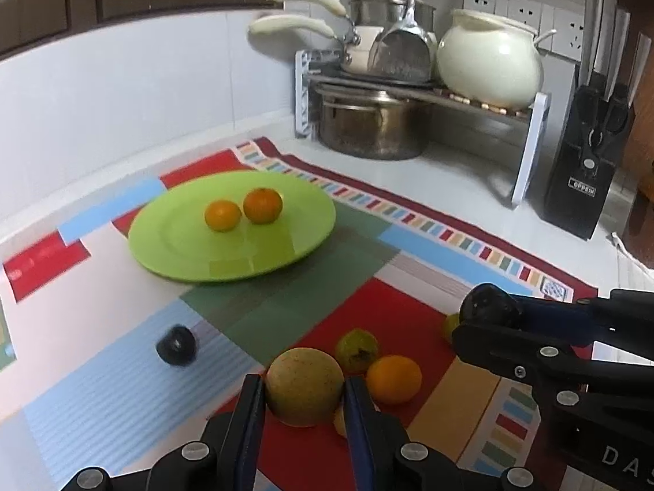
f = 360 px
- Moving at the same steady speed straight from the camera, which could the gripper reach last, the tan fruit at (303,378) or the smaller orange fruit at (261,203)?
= the smaller orange fruit
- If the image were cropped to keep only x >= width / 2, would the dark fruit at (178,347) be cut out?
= yes
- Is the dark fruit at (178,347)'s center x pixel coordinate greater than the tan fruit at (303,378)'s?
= no
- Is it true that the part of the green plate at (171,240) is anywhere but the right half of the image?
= yes
